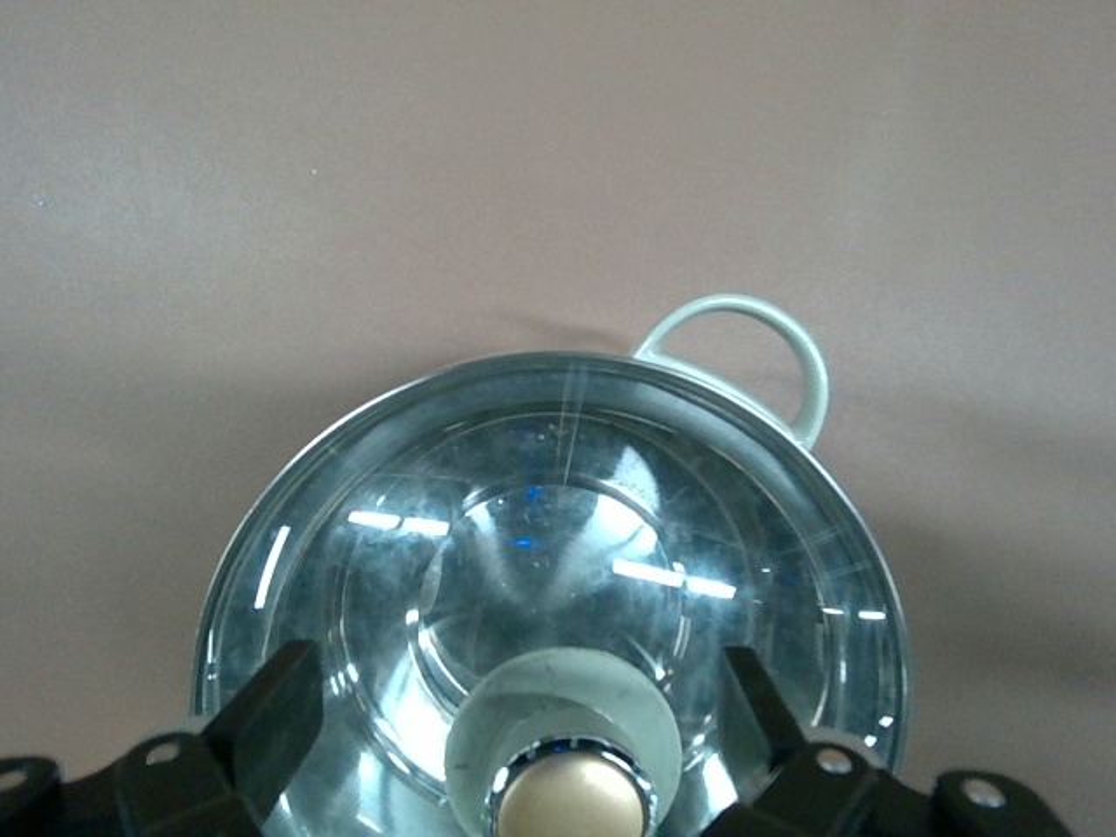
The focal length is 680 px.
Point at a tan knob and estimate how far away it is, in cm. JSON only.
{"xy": [571, 794], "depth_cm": 16.7}
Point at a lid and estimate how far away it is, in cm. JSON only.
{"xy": [513, 506], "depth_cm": 28.5}
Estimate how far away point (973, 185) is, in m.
0.362
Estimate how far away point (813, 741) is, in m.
0.111
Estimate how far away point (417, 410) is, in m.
0.220
